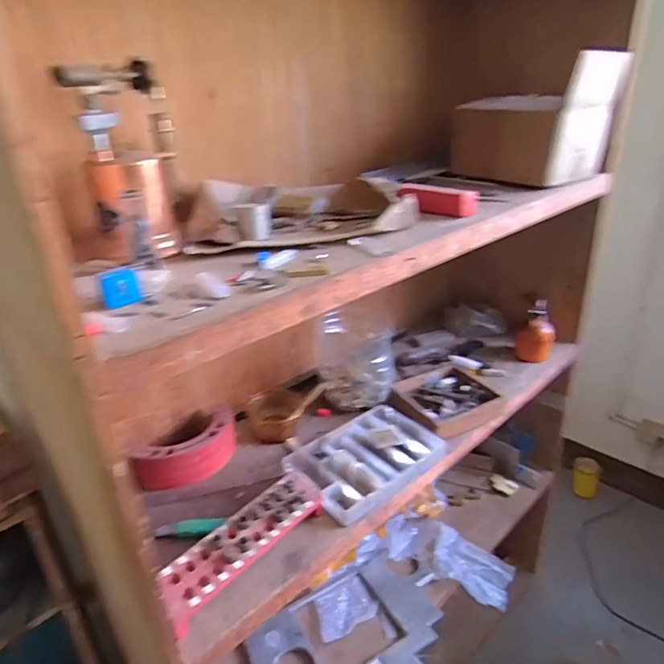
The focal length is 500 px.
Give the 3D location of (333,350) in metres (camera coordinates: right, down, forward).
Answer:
(0.003, 0.044, 1.148)

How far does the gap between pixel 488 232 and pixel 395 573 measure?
2.931 feet

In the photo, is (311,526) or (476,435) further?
(476,435)

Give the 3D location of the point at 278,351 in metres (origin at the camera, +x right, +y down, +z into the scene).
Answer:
(-0.126, 0.046, 1.171)

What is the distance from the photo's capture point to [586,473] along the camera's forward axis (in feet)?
6.874

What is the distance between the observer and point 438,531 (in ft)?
4.424

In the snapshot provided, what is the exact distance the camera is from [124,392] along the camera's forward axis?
1.607 ft

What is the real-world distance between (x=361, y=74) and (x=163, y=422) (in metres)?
0.861

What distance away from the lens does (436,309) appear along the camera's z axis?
62.76 inches

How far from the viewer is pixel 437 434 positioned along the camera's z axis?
1000 mm

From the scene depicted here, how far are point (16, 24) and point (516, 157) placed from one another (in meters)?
0.889

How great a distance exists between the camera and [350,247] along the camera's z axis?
2.390 feet

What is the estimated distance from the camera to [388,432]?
0.992 m

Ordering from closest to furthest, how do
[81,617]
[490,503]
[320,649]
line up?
[81,617], [320,649], [490,503]

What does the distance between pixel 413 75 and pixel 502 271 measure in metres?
0.604

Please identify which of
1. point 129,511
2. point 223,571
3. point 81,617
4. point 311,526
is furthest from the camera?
point 81,617

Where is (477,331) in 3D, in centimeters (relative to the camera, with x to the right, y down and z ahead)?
(40.5, -0.1, 138.3)

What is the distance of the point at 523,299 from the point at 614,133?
0.507 metres

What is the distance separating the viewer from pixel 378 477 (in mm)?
881

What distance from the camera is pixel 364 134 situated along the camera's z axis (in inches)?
46.27

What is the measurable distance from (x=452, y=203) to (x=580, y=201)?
1.370 ft

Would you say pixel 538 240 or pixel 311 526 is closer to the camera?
pixel 311 526

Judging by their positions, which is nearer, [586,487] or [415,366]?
[415,366]
